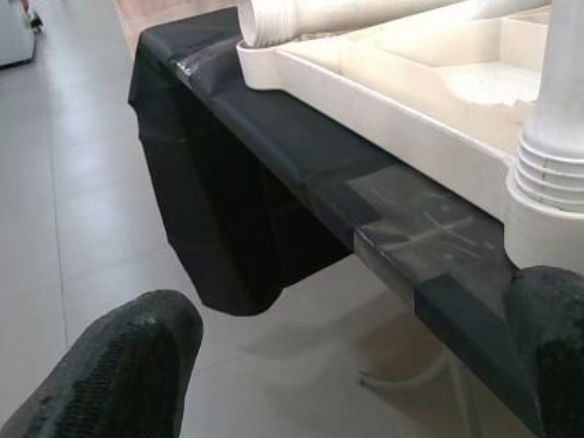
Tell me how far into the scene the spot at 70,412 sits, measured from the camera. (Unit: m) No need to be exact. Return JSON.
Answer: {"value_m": 0.07}
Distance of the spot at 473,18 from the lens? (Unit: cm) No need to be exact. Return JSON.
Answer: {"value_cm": 43}
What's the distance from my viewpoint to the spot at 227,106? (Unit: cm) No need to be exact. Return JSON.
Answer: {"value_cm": 48}
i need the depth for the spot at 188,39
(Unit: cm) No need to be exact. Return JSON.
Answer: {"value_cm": 63}
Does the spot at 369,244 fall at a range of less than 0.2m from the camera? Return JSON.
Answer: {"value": false}
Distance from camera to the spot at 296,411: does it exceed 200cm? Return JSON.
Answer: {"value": false}
